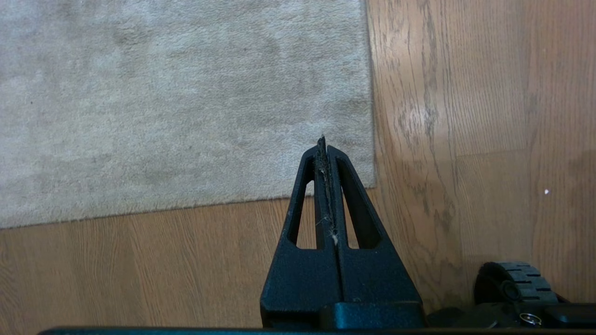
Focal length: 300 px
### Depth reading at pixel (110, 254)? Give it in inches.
24.0 in

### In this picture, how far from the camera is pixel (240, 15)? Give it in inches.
21.1 in

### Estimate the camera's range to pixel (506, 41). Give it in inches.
20.8 in

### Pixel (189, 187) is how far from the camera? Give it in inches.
22.4 in

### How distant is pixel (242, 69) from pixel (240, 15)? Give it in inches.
3.7 in

